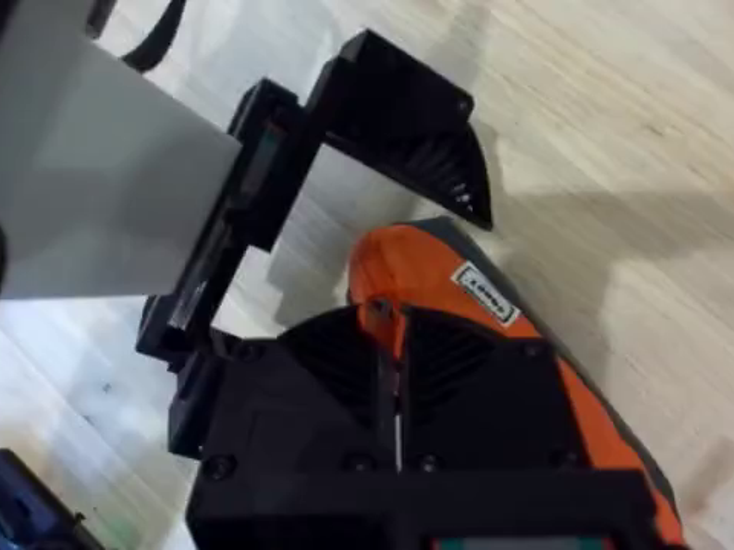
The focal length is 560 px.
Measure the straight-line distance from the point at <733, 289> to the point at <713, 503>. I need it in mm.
Around 117 mm
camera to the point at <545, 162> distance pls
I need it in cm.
Around 31.2 cm
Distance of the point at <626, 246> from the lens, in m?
Around 0.303 m
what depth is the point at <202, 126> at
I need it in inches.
Around 6.1 in
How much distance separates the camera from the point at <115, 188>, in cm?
Around 12.8 cm
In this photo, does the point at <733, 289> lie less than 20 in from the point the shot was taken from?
Yes
